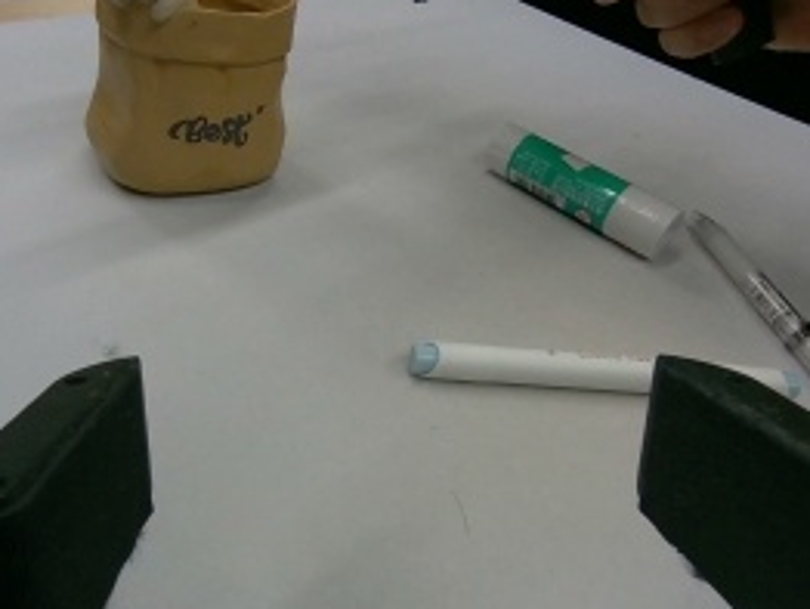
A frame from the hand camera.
<question>In this picture, how far from the camera is the glue stick at (601,199)?</question>
<answer>About 305 millimeters from the camera.</answer>
<question>In this picture, how far from the camera is the white marker at (465,363)?</question>
<answer>About 223 millimeters from the camera.</answer>
<question>In this picture, how far from the camera is the tan pot at (187,106)?</question>
<answer>About 254 millimeters from the camera.</answer>
<question>What would a ruler say the glue stick at (601,199) is, lengthwise?</question>
<answer>I'd guess 94 millimeters.</answer>
